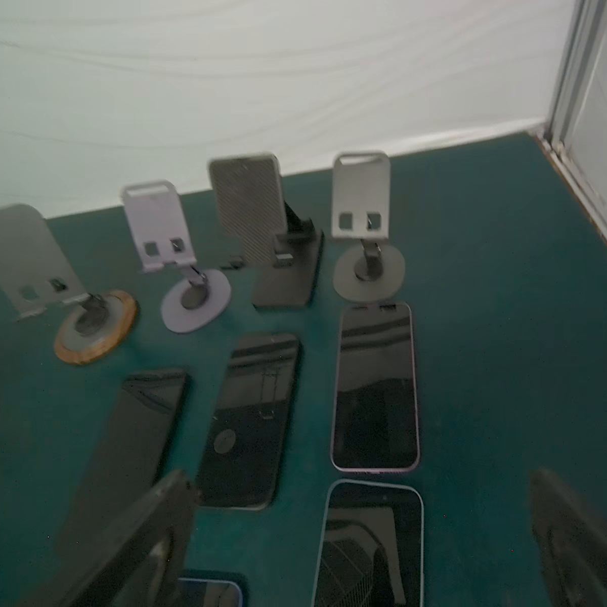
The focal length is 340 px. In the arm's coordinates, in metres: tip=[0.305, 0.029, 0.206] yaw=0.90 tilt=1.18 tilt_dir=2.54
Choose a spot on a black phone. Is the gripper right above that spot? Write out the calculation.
Black phone: pixel (372, 555)
Where the gripper would land: (386, 567)
Offset right in the picture ≈ -0.009 m
Offset up in the picture ≈ 0.007 m
Picture right, in the arm's axes = (cos(yaw), sin(yaw)) = (cos(0.90), sin(0.90)) = (0.622, 0.783)
Picture up, in the arm's axes = (-sin(yaw), cos(yaw)) = (-0.783, 0.622)
Move = offset right · picture right + offset up · picture up = -0.009 · (0.622, 0.783) + 0.007 · (-0.783, 0.622) = (-0.011, -0.003) m
Target = tip + move = (0.305, 0.029) + (-0.011, -0.003) = (0.294, 0.026) m
Length of the move = √((-0.011)² + (-0.003)²) = 0.011 m
Lined up (within 0.02 m)? 0.011 < 0.02, so yes
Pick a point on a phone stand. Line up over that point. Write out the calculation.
Phone stand: pixel (197, 300)
Where the gripper would land: (386, 567)
Offset right in the picture ≈ -0.210 m
Offset up in the picture ≈ 0.244 m
Picture right, in the arm's axes = (cos(yaw), sin(yaw)) = (cos(0.90), sin(0.90)) = (0.622, 0.783)
Picture up, in the arm's axes = (-sin(yaw), cos(yaw)) = (-0.783, 0.622)
Move = offset right · picture right + offset up · picture up = -0.210 · (0.622, 0.783) + 0.244 · (-0.783, 0.622) = (-0.322, -0.013) m
Target = tip + move = (0.305, 0.029) + (-0.322, -0.013) = (-0.017, 0.016) m
Length of the move = √((-0.322)² + (-0.013)²) = 0.322 m
Lined up to begin with (within 0.02 m)? 0.322 ≥ 0.02, so no
